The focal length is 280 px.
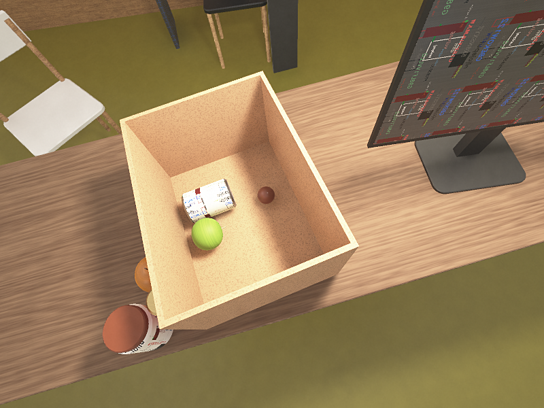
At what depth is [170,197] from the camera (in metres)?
0.653

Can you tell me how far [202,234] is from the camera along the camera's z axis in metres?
0.582

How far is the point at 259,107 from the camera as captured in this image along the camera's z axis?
2.087 feet

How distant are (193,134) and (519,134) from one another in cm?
82.3

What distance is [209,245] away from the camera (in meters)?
0.592

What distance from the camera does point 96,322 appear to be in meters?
0.594

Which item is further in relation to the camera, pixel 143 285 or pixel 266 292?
pixel 143 285

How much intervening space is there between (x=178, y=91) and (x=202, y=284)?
79.19 inches

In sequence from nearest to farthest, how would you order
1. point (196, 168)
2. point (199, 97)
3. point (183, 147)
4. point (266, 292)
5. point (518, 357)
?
1. point (266, 292)
2. point (199, 97)
3. point (183, 147)
4. point (196, 168)
5. point (518, 357)

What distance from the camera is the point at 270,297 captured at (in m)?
0.518

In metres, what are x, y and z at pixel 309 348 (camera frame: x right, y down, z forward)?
(0.186, 0.724, 1.378)

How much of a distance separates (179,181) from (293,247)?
346 millimetres

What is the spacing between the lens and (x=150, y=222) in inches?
18.37

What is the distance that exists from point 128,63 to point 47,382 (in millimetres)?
2544

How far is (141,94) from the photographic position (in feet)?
7.278

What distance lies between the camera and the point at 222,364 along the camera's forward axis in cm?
137.8

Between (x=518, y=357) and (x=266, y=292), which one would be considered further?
(x=518, y=357)

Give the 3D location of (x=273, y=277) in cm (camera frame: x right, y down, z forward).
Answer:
(0.1, 10.4, 38.9)

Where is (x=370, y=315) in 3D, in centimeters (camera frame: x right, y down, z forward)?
(51.0, 57.7, 141.8)

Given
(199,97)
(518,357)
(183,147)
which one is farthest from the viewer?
(518,357)

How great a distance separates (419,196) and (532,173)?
0.909ft

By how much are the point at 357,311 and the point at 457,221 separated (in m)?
0.959
